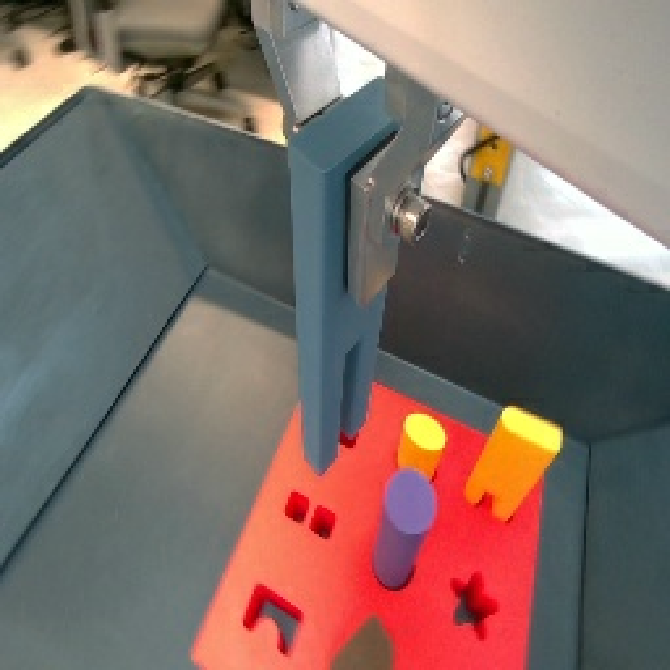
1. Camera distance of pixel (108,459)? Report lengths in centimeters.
about 42.9 cm
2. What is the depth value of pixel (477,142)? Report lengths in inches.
about 15.6 in
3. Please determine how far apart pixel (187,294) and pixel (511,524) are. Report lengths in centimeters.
about 42.1 cm
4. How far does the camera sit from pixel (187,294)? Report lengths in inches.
about 21.0 in
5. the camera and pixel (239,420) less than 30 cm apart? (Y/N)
N
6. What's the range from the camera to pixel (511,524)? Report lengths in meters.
about 0.349 m
